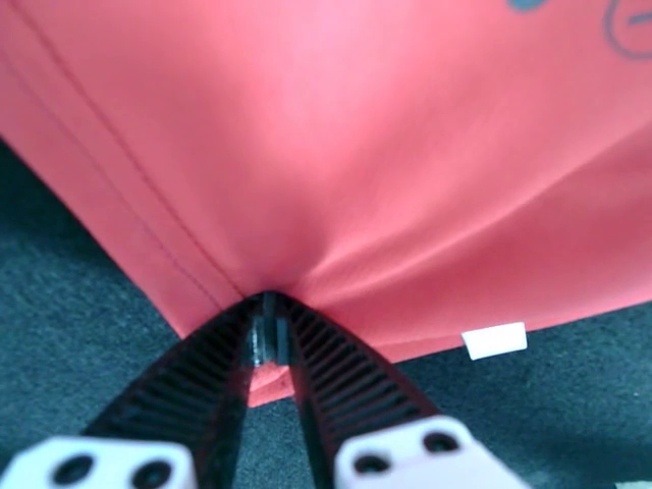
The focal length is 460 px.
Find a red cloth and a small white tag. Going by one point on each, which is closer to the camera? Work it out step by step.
Red cloth: pixel (426, 168), depth ≈ 11.3 cm
Small white tag: pixel (496, 340), depth ≈ 13.9 cm
Depths: 11.3 < 13.9
Answer: red cloth
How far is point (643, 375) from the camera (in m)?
0.143
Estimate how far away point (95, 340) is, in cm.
16.0
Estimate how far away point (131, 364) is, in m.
0.167
